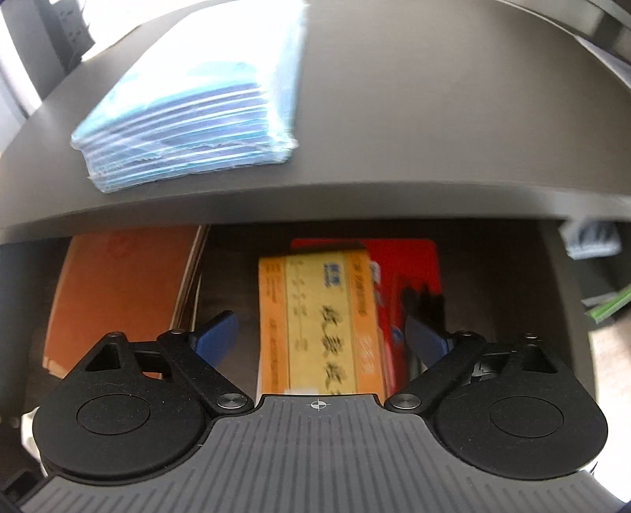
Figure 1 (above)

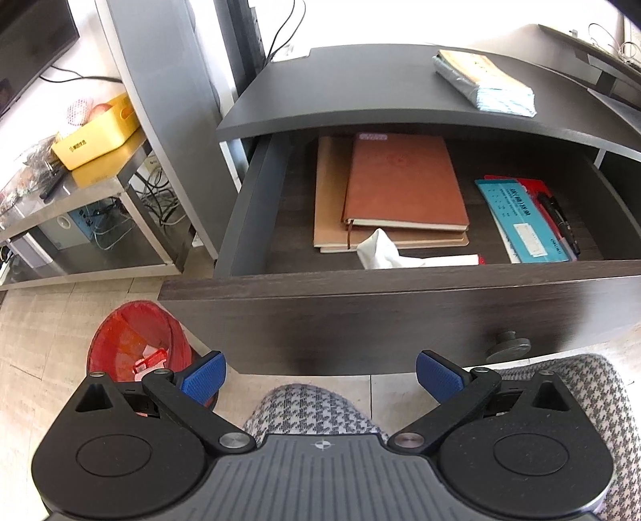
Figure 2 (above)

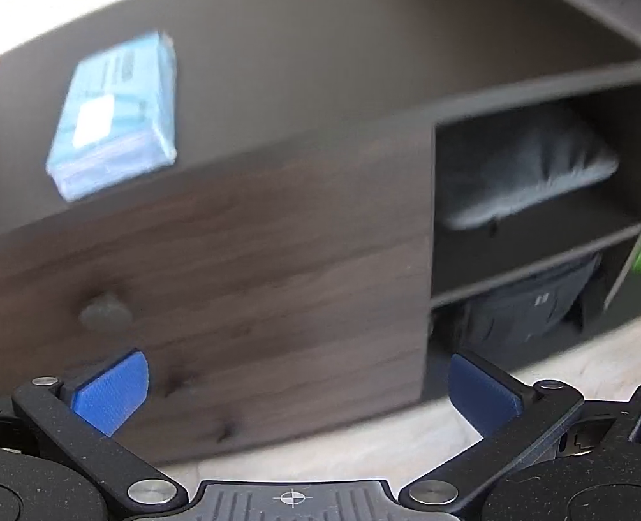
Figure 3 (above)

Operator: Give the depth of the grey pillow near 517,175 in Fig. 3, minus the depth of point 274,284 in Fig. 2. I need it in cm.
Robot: 36.6
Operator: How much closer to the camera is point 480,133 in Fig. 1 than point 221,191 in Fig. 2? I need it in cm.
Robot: 54.4
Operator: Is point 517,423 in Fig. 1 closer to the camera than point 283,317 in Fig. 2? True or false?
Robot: true
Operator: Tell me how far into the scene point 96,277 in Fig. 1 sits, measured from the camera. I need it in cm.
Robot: 20.7
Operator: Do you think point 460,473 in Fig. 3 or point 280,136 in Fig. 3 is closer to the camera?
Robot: point 460,473 in Fig. 3
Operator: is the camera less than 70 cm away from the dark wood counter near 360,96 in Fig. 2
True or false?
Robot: true
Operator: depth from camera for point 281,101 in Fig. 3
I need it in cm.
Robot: 33.7
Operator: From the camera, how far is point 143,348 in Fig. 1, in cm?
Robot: 7.9
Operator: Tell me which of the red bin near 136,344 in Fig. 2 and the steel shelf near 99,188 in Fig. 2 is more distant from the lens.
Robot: red bin
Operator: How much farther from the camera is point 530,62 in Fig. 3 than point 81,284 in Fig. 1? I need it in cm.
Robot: 12.2
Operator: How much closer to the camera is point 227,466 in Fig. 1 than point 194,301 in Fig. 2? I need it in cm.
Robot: 14.2
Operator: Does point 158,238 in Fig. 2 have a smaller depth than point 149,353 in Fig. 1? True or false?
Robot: false
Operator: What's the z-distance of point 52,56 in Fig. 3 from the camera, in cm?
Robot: 53.2
